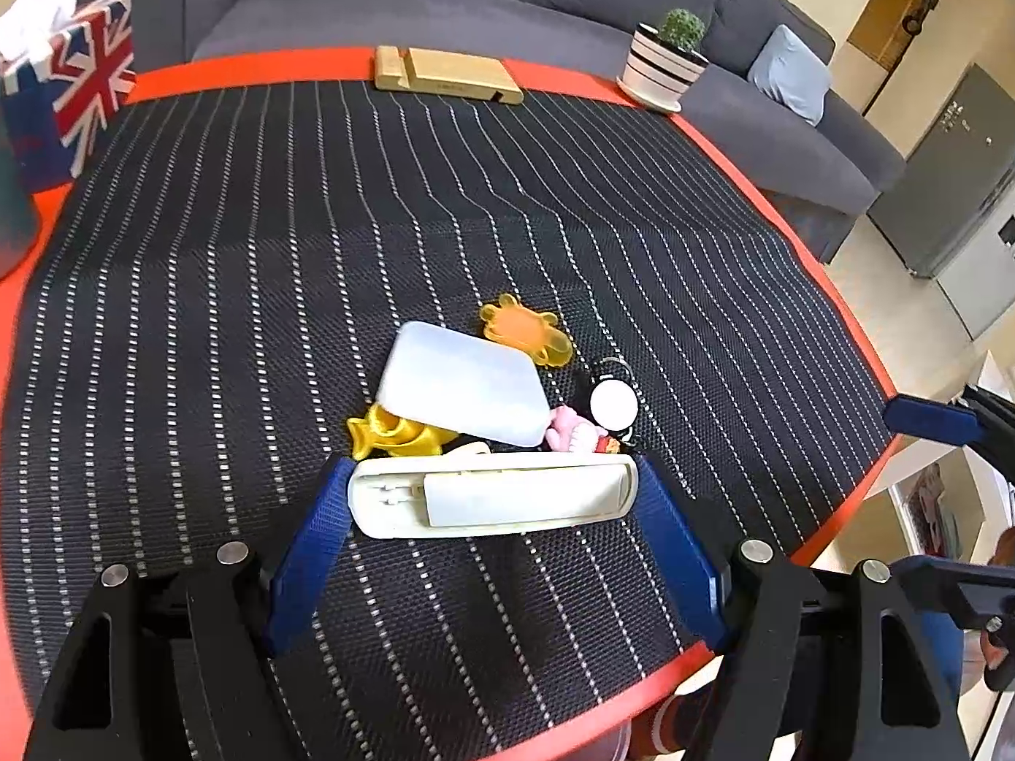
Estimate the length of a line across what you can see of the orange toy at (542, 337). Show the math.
True span ≈ 4.6 cm
Endpoints: (482, 306), (575, 355)
Span in the image = √((575 − 482)² + (355 − 306)²) = 105 px
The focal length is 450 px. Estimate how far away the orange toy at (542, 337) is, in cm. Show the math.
Distance = focal length × true span / span in the image = 450 × 4.6 / 105 = 19.7 cm
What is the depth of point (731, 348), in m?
0.247
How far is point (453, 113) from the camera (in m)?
0.310
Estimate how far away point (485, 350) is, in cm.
17.4
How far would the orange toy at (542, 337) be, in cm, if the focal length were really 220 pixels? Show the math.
Distance = focal length × true span / span in the image = 220 × 4.6 / 105 = 9.6 cm
